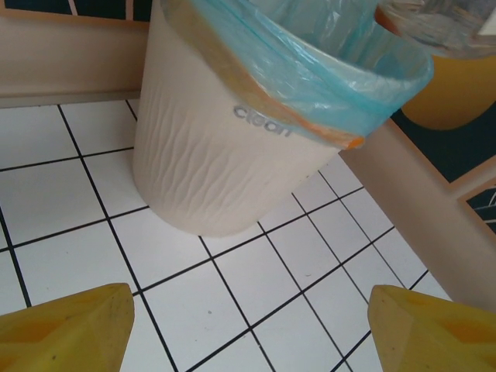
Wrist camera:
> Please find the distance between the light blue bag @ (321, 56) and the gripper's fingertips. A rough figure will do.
The gap is 15 cm.
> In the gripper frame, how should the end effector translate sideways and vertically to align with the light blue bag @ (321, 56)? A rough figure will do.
Go 4 cm to the right and 6 cm up.
